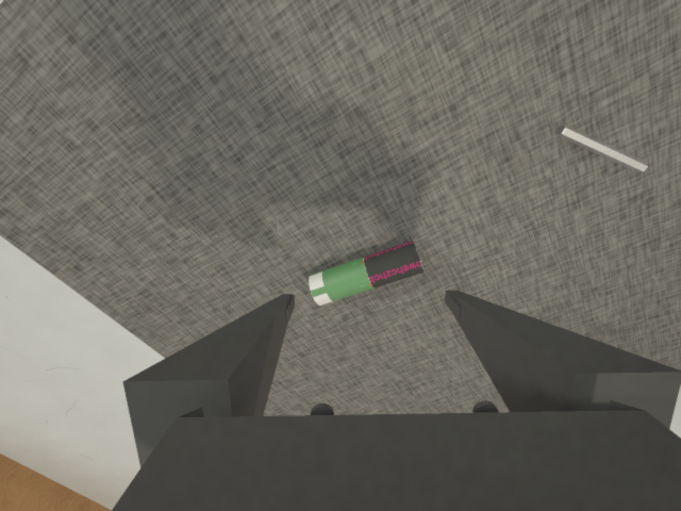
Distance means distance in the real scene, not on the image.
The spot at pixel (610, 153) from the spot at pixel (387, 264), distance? 13cm.
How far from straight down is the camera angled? 33°.
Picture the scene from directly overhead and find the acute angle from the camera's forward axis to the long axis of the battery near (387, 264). 68°.
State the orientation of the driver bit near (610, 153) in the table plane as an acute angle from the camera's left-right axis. 21°.
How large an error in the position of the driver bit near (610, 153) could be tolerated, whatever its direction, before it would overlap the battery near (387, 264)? 9cm.
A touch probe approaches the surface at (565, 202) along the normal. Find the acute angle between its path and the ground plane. 90°.
